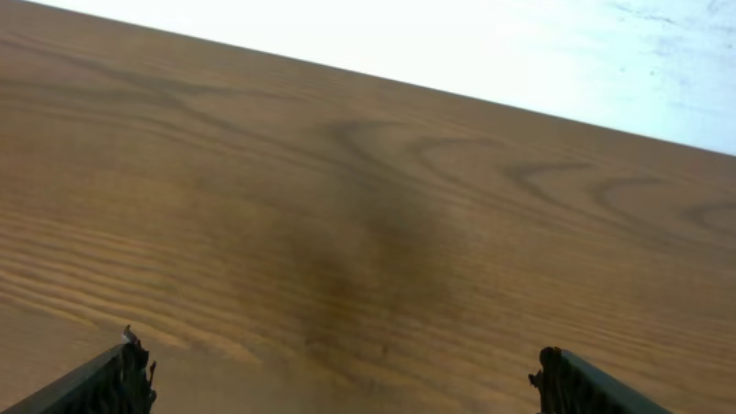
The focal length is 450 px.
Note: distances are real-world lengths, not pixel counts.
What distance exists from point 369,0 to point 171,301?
34.9 cm

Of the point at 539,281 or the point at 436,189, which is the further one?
the point at 436,189

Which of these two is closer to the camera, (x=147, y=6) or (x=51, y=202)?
(x=51, y=202)

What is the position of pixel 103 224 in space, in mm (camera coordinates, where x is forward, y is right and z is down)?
(388, -235, 16)

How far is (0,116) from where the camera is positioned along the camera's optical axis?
434 mm

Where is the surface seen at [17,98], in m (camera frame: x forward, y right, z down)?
(0.449, -0.363, -0.112)

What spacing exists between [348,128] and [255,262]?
0.18 meters

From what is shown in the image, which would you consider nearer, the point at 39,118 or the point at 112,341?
the point at 112,341

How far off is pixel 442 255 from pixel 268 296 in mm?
162

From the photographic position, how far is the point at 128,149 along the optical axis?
1.425 feet

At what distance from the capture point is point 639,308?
419mm

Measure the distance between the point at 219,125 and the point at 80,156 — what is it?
0.14 m

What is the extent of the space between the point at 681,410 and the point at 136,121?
56.8 cm

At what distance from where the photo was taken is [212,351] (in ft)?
1.13

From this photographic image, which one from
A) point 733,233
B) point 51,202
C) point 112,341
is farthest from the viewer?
point 733,233

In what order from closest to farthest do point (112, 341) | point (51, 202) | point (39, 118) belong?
point (112, 341) < point (51, 202) < point (39, 118)

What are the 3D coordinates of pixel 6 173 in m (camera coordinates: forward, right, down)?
(0.402, -0.336, -0.031)

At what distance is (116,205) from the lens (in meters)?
0.40

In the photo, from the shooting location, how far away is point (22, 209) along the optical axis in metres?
0.39

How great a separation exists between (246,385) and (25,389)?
15.8 centimetres

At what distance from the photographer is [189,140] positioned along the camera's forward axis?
0.45m

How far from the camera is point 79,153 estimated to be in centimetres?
42.5

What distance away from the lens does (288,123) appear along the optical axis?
480 mm
